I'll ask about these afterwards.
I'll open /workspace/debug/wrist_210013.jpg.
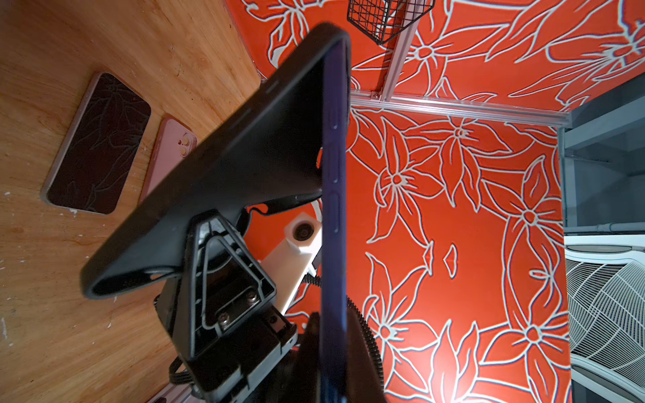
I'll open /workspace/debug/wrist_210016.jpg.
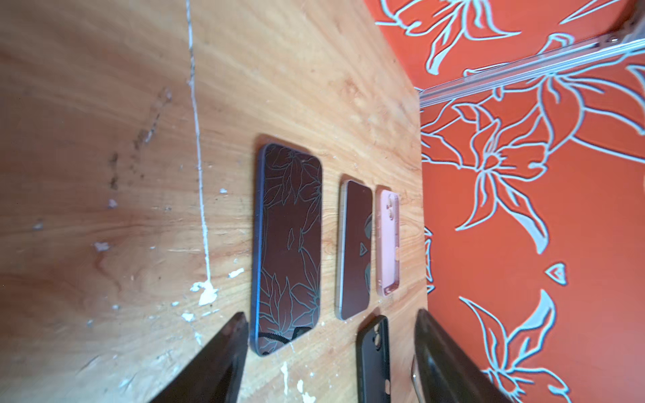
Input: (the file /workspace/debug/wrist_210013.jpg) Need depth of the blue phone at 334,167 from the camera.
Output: 2.8 inches
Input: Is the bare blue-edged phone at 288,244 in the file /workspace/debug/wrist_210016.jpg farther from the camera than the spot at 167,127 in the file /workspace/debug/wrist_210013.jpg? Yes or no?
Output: No
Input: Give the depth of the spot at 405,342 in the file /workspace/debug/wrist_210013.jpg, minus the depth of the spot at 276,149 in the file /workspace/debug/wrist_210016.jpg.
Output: 17.2 inches
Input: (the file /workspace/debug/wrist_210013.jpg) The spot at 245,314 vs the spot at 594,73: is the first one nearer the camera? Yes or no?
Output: Yes
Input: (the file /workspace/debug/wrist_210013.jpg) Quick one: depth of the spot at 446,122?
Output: 28.4 inches
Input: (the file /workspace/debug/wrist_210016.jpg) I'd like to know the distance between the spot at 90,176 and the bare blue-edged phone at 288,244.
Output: 4.7 inches
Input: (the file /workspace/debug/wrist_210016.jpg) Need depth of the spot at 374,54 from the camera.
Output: 14.9 inches
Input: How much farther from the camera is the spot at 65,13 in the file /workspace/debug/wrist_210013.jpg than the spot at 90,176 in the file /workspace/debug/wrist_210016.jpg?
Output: 4.8 inches
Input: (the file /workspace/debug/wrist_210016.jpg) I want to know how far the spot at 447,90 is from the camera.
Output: 24.7 inches
